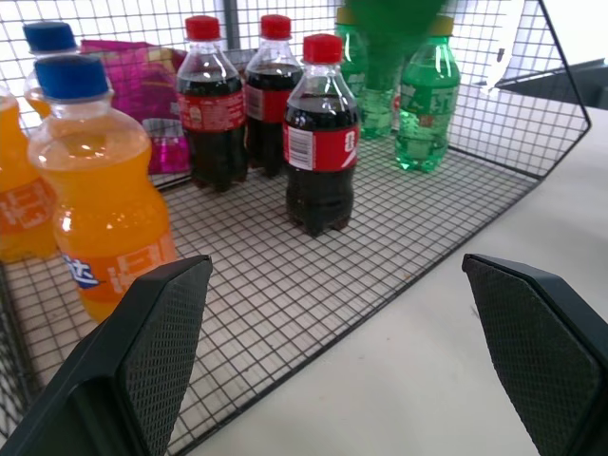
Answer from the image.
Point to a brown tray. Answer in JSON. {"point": null}
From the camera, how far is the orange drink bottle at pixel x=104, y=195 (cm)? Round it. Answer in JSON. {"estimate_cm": 19}
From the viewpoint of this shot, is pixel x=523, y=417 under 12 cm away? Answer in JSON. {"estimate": true}
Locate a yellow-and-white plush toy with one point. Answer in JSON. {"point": null}
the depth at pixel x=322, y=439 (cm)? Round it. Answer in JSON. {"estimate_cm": 18}
